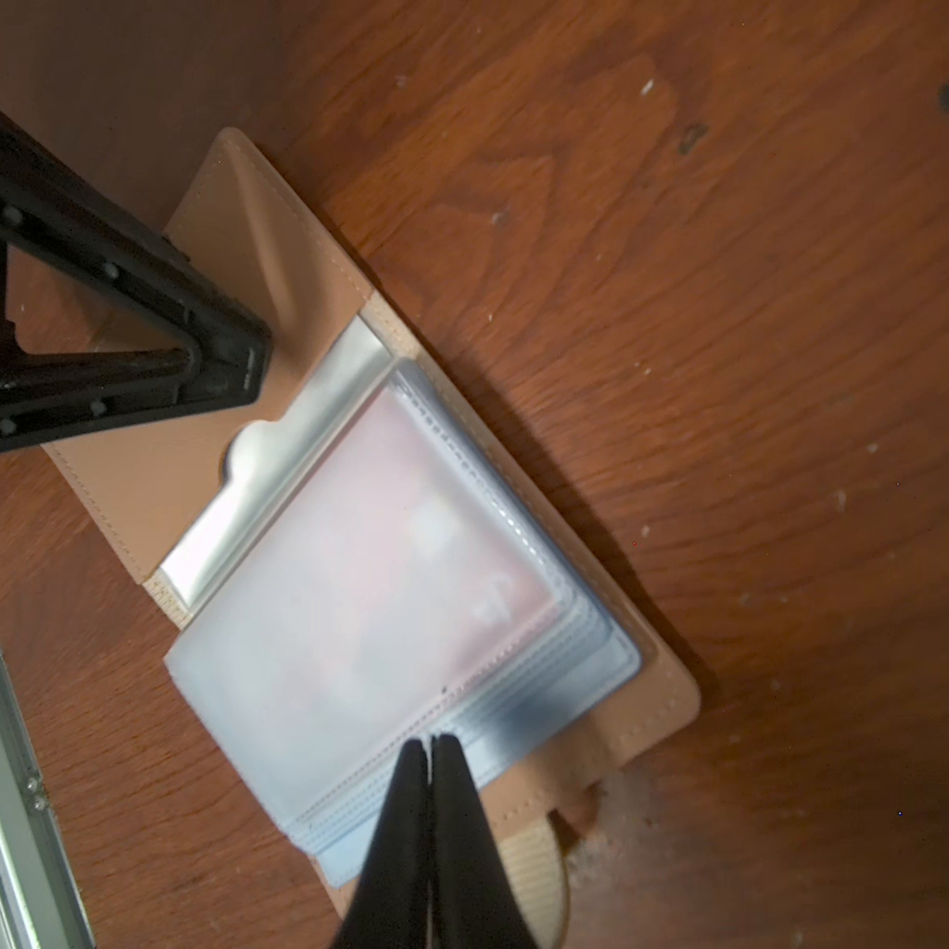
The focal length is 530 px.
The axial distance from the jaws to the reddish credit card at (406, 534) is 31 millimetres.
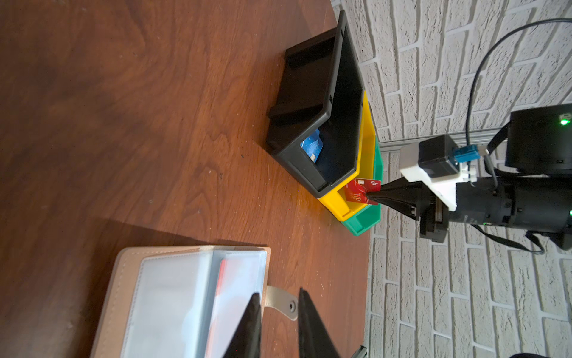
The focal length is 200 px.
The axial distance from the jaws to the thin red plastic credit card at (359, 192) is 253 millimetres.
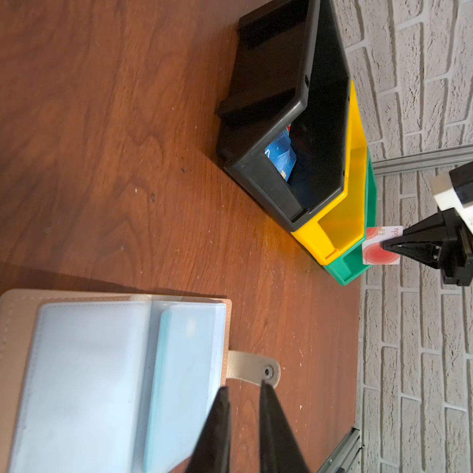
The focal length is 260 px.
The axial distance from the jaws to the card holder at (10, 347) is 16 millimetres.
